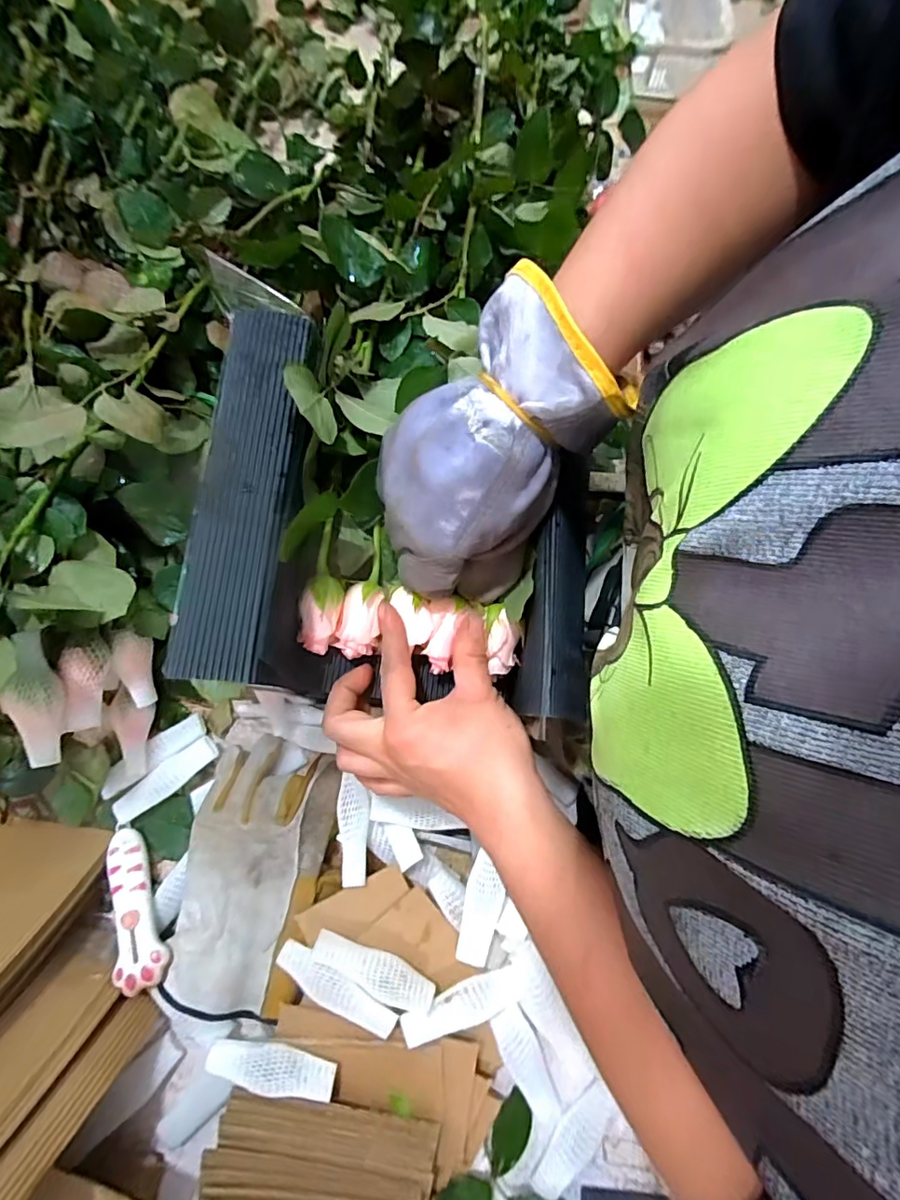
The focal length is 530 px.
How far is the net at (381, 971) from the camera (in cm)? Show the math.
Edges: (318, 934), (430, 1007)
True size ≈ 9.3 cm
Size in the image = sqrt((430 - 318)^2 + (1007 - 934)^2) = 134 px
Distance = focal length * true size / size in the image = 530 * 9.3 / 134 = 36.8 cm
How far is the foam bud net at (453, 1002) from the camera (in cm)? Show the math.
Edges: (403, 1035), (518, 981)
True size ≈ 9.0 cm
Size in the image = sqrt((518 - 403)^2 + (1035 - 981)^2) = 127 px
Distance = focal length * true size / size in the image = 530 * 9.0 / 127 = 37.6 cm
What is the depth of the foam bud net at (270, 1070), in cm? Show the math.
Edges: (207, 1055), (333, 1087)
True size ≈ 8.9 cm
Size in the image = sqrt((333 - 207)^2 + (1087 - 1055)^2) = 130 px
Distance = focal length * true size / size in the image = 530 * 8.9 / 130 = 36.3 cm
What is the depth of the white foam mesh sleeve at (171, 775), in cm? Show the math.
Edges: (115, 820), (213, 741)
True size ≈ 10.1 cm
Size in the image = sqrt((213 - 115)^2 + (820 - 741)^2) = 126 px
Distance = focal length * true size / size in the image = 530 * 10.1 / 126 = 42.5 cm
